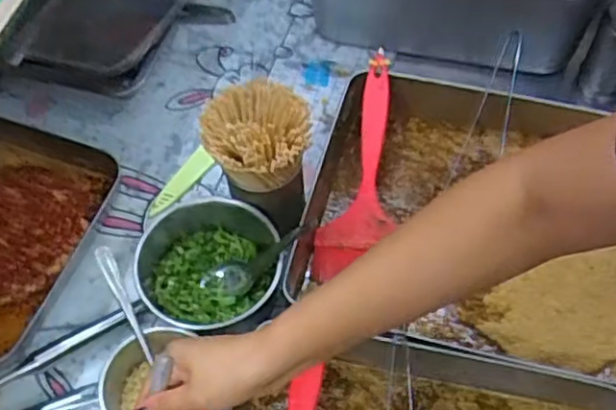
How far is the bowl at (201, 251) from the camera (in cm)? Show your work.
Edges: (133, 265), (281, 265)
Actual size: about 14.1 cm
Size in pixels = 281 - 133 = 148 px
Focal length: about 680 px
Depth = focal length * actual size / size in pixels = 680 * 14.1 / 148 = 64.8 cm
